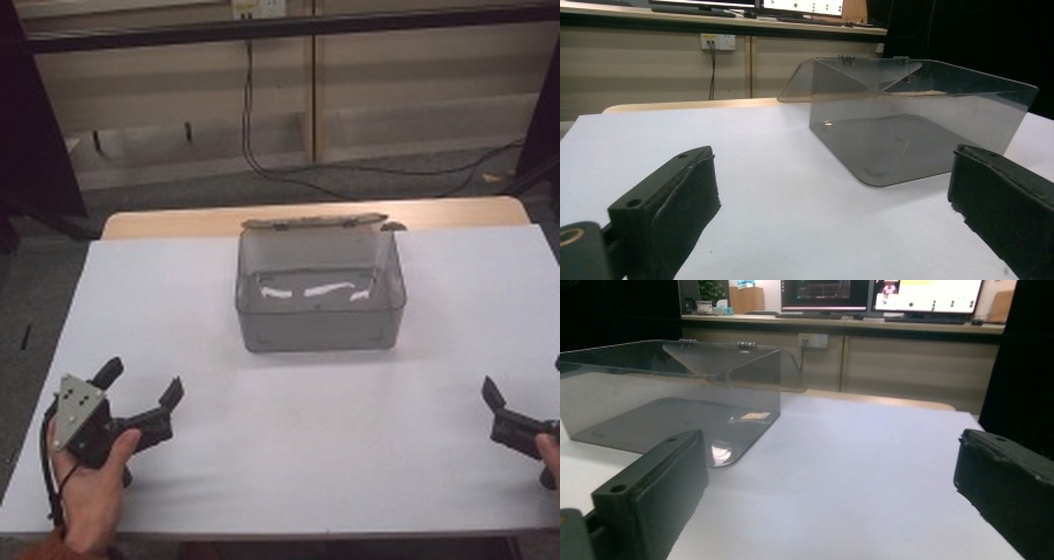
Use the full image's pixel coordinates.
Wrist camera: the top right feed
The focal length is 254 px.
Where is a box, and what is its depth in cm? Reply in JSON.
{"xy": [910, 125], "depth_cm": 23.5}
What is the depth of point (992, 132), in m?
0.294
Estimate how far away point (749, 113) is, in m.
0.393
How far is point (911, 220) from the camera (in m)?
0.223
